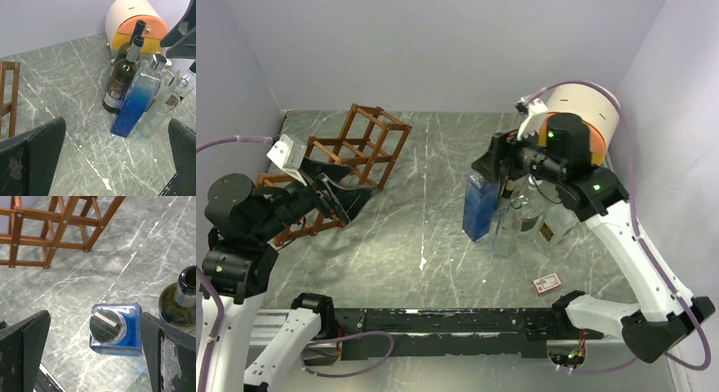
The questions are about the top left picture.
In the real scene, the spot at pixel column 65, row 68 and the spot at pixel column 27, row 80 are separated by 15.1 centimeters, point to point.
The camera is separated from the spot at pixel column 170, row 179 by 52.1 centimeters.
Measured from the camera, the blue square bottle at column 132, row 108 is 45.9 centimeters away.
For the spot at pixel column 11, row 78 versus the spot at pixel column 50, row 40, the deeper object is the spot at pixel column 50, row 40.
Along the camera's viewing axis, the spot at pixel column 68, row 91 is 66.1 centimeters out.
